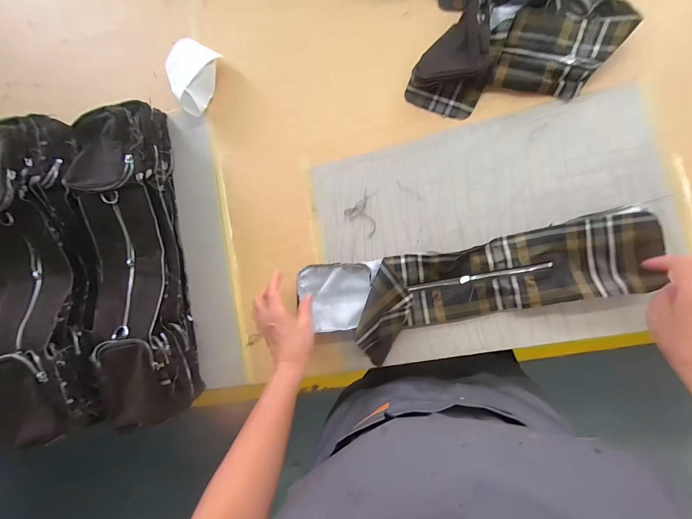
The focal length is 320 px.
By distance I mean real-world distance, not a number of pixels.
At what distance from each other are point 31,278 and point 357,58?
659 millimetres

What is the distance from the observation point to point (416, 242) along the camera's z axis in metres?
0.531

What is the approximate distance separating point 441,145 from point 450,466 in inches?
17.77

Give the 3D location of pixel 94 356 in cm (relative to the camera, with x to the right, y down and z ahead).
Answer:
(-37.5, 14.5, 47.7)

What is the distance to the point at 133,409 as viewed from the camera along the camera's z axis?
474 mm

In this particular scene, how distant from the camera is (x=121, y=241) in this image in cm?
53.6

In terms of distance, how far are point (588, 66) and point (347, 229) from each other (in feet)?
1.394

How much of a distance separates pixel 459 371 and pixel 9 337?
0.750m

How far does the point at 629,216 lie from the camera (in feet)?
1.437

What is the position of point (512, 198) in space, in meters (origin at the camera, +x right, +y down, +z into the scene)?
(0.264, -0.097, 0.509)

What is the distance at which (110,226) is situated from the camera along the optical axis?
1.746 ft

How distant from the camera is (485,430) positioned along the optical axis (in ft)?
0.828

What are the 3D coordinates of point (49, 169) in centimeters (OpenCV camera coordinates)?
(-49.5, -15.0, 53.6)

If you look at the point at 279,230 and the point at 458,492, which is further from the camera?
the point at 279,230

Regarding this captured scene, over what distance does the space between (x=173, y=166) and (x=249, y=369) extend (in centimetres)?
40.6

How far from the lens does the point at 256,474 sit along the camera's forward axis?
33.8 cm

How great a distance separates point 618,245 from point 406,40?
18.03 inches

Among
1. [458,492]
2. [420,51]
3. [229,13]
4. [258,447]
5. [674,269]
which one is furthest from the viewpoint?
[229,13]

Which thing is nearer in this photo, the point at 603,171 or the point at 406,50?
the point at 603,171

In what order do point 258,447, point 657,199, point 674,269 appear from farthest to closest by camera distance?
point 657,199 > point 674,269 > point 258,447

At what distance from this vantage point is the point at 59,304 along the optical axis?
50.4 centimetres

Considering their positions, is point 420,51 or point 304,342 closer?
point 304,342

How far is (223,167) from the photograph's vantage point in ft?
1.979
